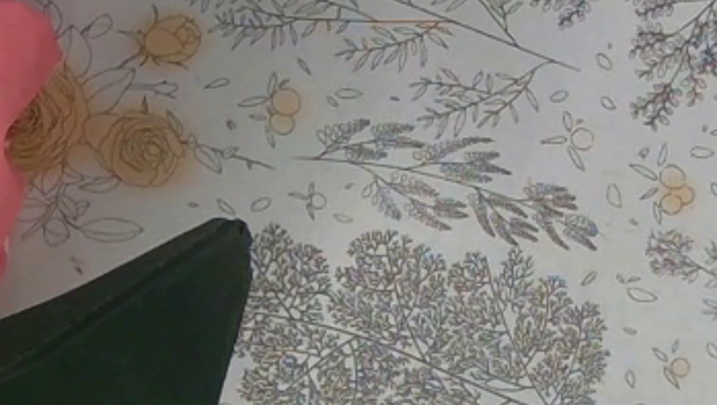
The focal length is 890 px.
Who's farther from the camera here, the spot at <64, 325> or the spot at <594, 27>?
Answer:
The spot at <594, 27>.
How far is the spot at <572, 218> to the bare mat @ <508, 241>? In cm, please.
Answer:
2.5 cm.
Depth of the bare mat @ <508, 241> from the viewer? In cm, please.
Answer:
32.0 cm.
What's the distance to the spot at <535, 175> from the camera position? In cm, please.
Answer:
31.6 cm.
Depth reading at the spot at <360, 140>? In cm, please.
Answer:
31.9 cm.
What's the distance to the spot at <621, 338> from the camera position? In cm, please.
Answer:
32.2 cm.
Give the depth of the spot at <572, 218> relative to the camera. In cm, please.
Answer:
31.7 cm.
